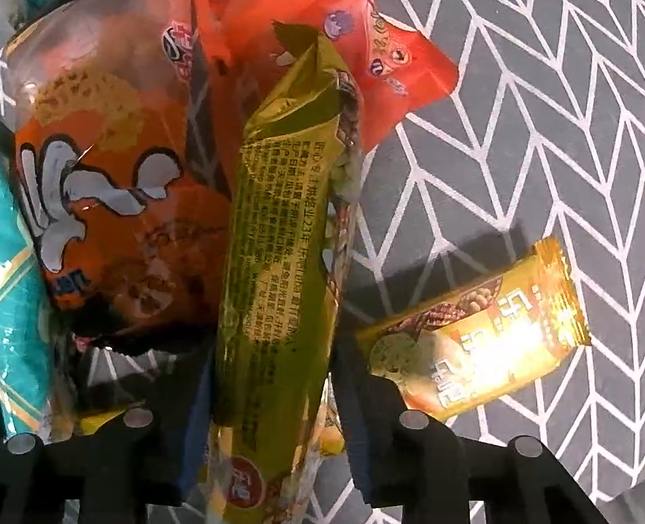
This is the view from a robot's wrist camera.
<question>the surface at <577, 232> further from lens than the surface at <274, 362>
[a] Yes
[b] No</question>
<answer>a</answer>
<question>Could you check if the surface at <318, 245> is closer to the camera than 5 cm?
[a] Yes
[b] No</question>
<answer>b</answer>
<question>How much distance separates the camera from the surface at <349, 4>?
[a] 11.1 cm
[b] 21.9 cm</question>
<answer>a</answer>
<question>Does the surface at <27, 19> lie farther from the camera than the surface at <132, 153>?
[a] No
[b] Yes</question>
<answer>b</answer>
